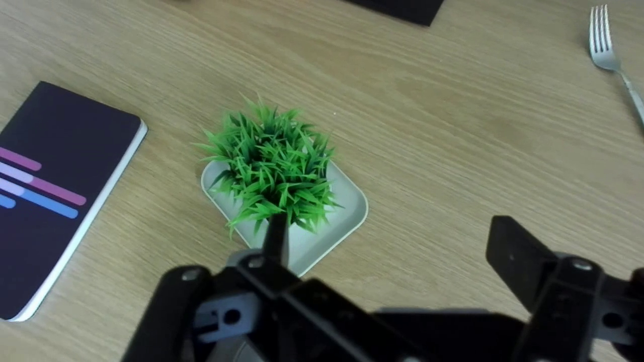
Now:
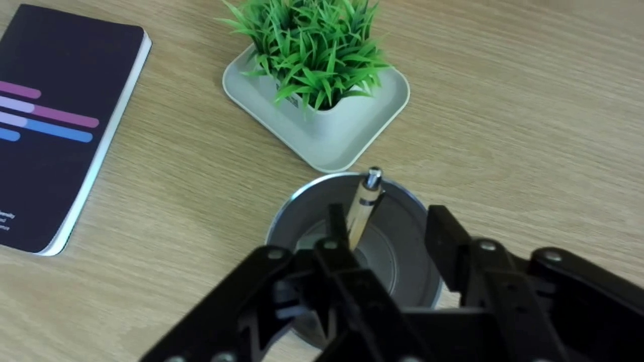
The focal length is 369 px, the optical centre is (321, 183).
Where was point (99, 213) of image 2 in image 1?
[70, 286]
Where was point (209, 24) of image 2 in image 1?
[201, 119]
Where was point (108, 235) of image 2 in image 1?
[74, 308]
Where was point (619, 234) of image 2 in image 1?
out of view
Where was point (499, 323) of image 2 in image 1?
on the gripper
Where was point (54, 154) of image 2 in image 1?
[41, 225]
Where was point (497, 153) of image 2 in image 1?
[441, 279]
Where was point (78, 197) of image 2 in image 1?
[54, 269]
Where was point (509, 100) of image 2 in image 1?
[460, 229]
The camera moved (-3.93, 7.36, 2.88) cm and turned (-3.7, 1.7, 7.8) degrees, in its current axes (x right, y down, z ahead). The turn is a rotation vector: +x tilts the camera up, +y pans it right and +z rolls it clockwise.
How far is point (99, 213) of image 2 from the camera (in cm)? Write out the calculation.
Match in image 1: (70, 286)
Lens distortion: small
With the camera's turn undone = (70, 286) rotated by (3.7, -1.7, -7.8) degrees = (73, 296)
Shift in y = 296 - 213 = 83 px
Pixels from centre = 296 - 183 = 113 px
Depth = (focal length * move down - pixels from centre * move ahead) / shift = (369 * 7.36 - 113 * 2.88) / 83 = (2715.84 - 325.44) / 83 = 2390.4 / 83 = 28.8 cm
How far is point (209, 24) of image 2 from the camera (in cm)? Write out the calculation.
Match in image 1: (201, 119)
Lens distortion: small
With the camera's turn undone = (201, 119) rotated by (3.7, -1.7, -7.8) degrees = (178, 112)
Shift in y = 112 - 24 = 88 px
Pixels from centre = 112 - 183 = -71 px
Depth = (focal length * move down - pixels from centre * move ahead) / shift = (369 * 7.36 - (-71) * 2.88) / 88 = (2715.84 - (-204.48)) / 88 = 2920.32 / 88 = 33.2 cm
